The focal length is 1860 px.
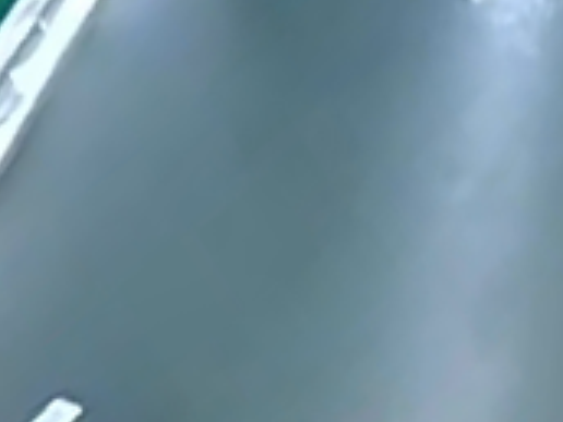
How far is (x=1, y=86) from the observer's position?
0.892 metres

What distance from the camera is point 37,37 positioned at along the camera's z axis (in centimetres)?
94.7

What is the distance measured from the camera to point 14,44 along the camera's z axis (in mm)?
947

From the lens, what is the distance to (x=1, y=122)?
2.805 ft
